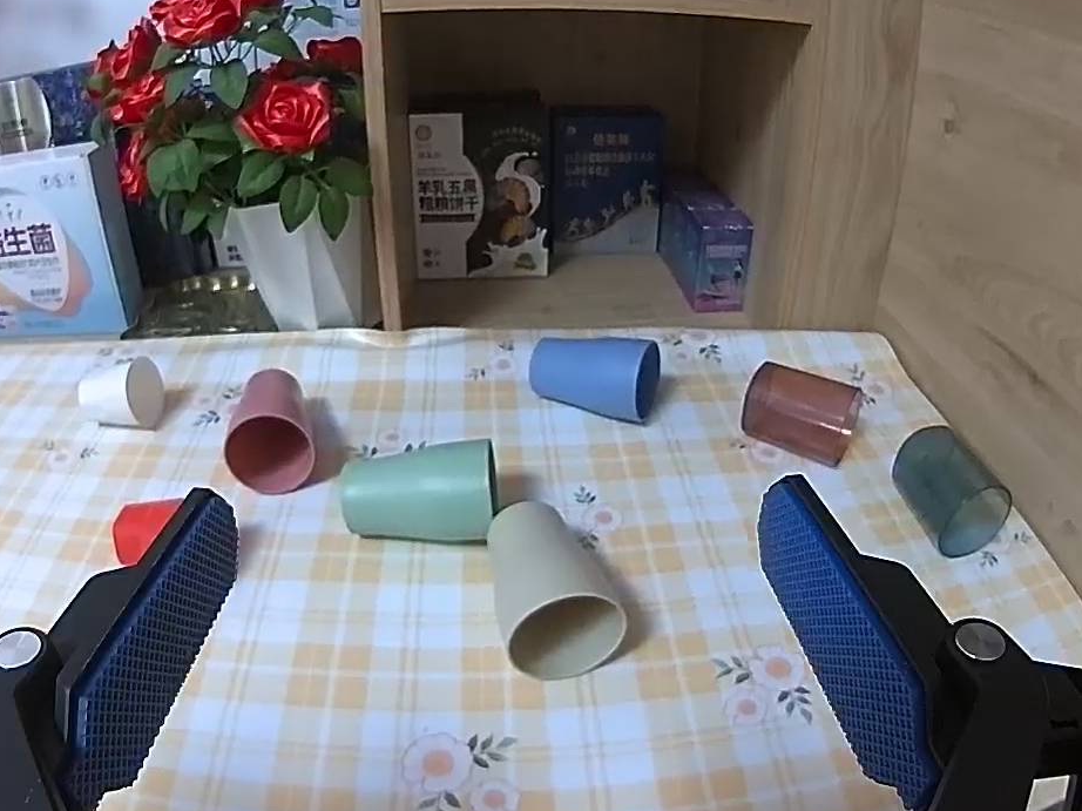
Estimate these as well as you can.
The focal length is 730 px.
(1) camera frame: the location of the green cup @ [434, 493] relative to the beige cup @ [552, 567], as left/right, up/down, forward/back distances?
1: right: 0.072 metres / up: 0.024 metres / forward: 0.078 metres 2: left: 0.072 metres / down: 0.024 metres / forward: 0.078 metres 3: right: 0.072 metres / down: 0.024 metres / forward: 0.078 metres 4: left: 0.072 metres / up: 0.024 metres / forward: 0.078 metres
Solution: 4
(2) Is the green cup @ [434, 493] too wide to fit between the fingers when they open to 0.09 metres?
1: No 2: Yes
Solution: 1
